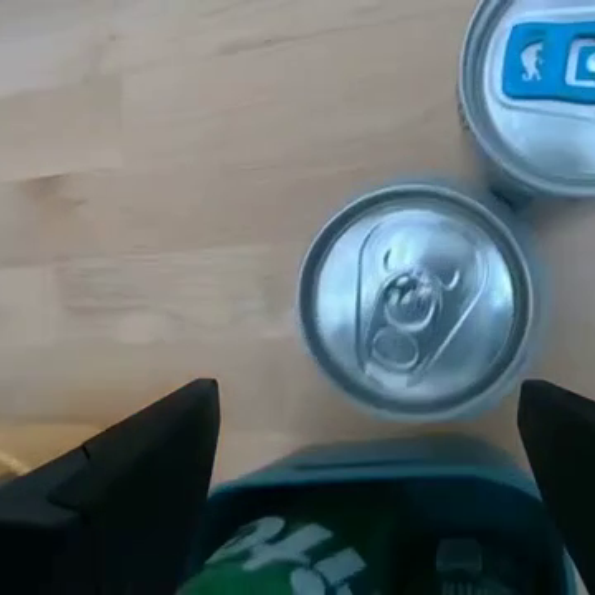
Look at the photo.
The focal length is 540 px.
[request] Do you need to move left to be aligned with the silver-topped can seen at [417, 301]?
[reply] no
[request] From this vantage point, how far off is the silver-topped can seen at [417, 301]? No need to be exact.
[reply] 0.12 m
